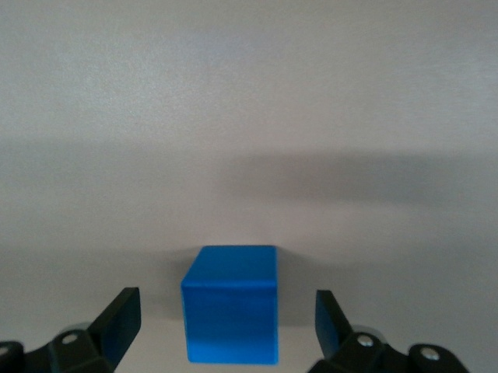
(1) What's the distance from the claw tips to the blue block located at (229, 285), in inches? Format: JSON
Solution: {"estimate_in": 0.5}
